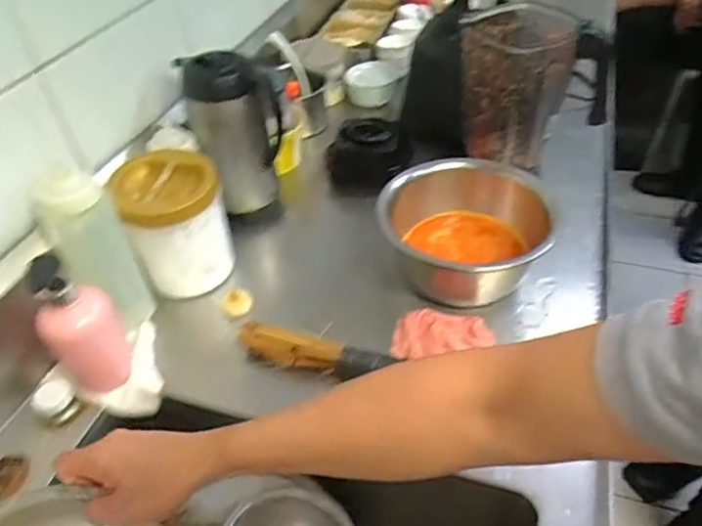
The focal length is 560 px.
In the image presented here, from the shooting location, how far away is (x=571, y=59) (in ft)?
2.61

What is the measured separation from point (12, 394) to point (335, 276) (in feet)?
1.60

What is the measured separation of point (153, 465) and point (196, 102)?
0.54m

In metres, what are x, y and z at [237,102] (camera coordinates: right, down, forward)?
(-0.161, -0.227, 0.789)

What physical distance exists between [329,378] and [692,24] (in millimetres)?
2101

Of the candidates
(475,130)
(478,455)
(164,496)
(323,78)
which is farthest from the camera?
(323,78)

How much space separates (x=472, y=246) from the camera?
2.688 feet

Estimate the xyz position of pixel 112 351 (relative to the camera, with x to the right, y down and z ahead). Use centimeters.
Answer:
(-29.1, 10.8, 68.2)

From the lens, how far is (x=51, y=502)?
18.73 inches

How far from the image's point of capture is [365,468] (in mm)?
416

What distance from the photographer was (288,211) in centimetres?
94.4

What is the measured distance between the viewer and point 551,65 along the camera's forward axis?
791 mm

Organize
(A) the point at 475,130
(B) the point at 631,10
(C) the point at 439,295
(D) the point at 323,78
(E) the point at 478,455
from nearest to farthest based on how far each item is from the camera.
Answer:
(E) the point at 478,455, (C) the point at 439,295, (A) the point at 475,130, (D) the point at 323,78, (B) the point at 631,10

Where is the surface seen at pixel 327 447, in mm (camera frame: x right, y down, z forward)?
(-18, 137, 415)

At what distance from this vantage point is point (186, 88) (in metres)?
0.81

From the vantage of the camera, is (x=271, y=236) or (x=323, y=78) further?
(x=323, y=78)

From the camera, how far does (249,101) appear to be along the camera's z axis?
793 millimetres

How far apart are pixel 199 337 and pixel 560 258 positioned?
54.0 centimetres

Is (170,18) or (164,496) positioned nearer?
(164,496)

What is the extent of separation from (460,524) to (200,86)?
71.9 cm

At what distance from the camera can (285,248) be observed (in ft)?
3.09

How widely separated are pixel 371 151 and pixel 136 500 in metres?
0.66

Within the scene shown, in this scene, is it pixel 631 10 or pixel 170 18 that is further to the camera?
pixel 631 10
